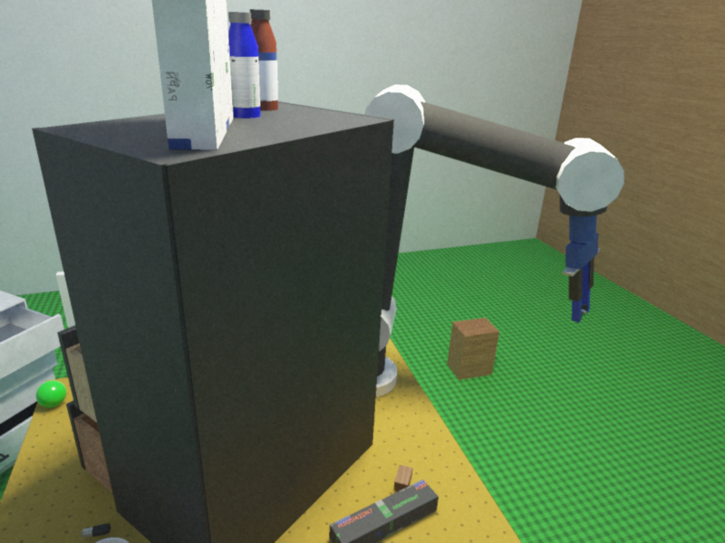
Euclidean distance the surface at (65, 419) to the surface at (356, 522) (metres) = 0.661
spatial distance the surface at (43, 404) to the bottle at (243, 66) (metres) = 0.847
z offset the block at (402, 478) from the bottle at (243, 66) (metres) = 0.241
